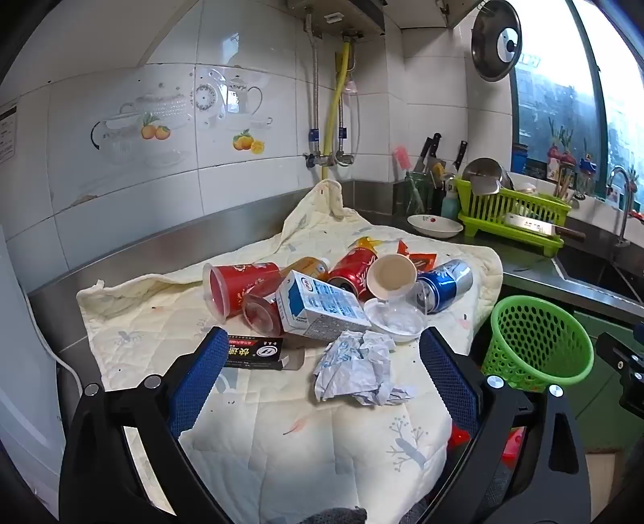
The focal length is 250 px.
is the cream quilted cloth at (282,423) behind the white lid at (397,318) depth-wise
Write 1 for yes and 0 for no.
0
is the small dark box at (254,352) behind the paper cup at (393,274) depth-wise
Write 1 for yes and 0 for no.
0
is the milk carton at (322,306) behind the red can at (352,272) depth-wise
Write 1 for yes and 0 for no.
0
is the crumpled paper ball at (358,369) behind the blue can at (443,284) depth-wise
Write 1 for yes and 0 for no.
0
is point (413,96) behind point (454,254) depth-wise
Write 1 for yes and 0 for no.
1
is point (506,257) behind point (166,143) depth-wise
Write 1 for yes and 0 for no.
1
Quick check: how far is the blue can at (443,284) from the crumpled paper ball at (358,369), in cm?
about 20.3 cm
